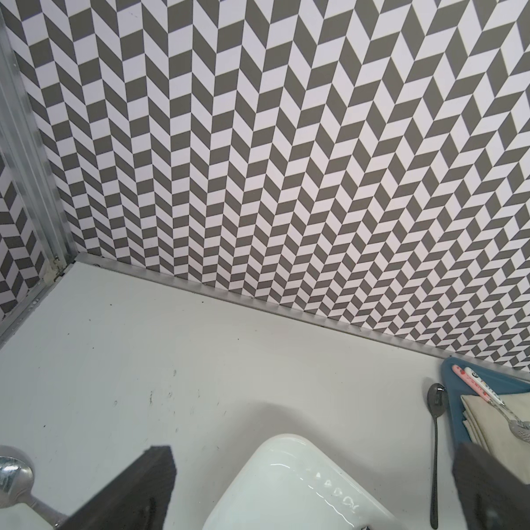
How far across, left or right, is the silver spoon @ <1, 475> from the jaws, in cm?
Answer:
30.7 centimetres left, roughly.
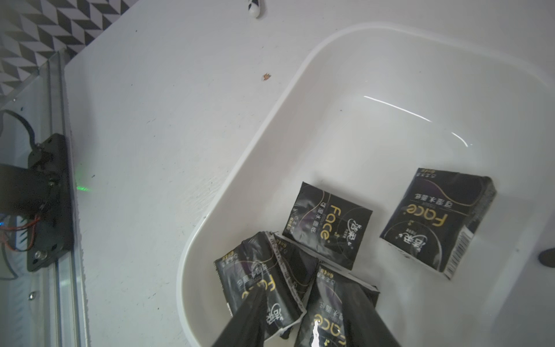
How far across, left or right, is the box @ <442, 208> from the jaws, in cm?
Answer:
10.2 centimetres right, roughly.
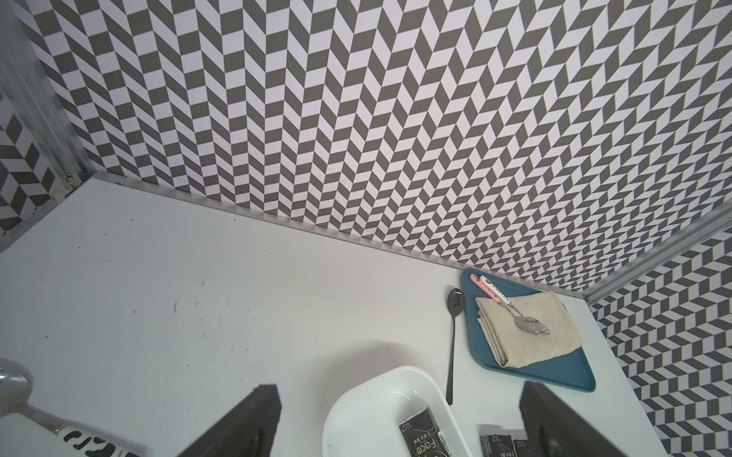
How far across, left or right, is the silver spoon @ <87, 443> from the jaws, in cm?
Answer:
29.3 centimetres left, roughly.
